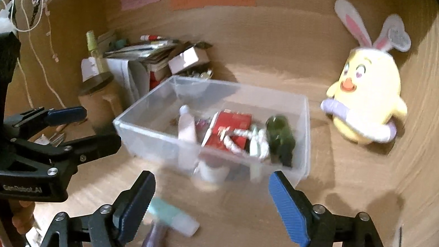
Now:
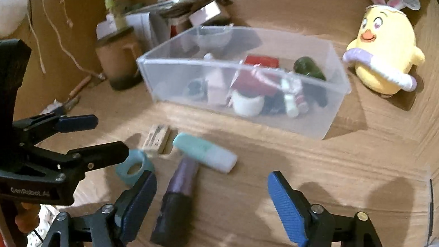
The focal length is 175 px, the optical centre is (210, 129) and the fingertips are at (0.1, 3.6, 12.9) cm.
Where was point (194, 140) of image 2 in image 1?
[164, 206]
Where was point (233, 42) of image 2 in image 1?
[209, 92]
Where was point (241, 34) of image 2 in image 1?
[216, 87]
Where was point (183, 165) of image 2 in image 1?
[153, 230]
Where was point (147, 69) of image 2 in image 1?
[123, 131]
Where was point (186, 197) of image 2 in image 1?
out of view
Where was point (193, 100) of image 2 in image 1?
[166, 160]
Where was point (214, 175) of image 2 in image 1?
[179, 237]
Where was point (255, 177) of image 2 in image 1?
[215, 240]
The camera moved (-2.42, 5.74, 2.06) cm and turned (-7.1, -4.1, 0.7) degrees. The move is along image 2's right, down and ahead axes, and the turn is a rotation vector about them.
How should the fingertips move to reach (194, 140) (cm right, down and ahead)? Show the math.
In image 1: (164, 206)
Lens distortion: too large to triangulate
Estimated depth ≈ 18.5 cm
Right of the camera = (x - centre x) · depth / focal length = (194 - 210) · 18.5 / 175 = -1.7 cm
Down from the camera = (y - centre y) · depth / focal length = (140 - 129) · 18.5 / 175 = 1.2 cm
Offset = (right, down, depth) - fingertips = (-1.7, 1.2, 18.5) - (0.1, 3.6, 12.9) = (-1.8, -2.4, 5.6) cm
Between the fingers? no
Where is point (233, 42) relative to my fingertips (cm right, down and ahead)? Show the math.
In image 1: (209, 92)
Lens distortion: too large to triangulate
Estimated depth ≈ 29.7 cm
Right of the camera ≈ 4.3 cm
Down from the camera ≈ -16.4 cm
Offset = (right, down, depth) - fingertips = (4.3, -16.4, 29.7) - (0.1, 3.6, 12.9) = (4.2, -20.0, 16.8) cm
Between the fingers? no
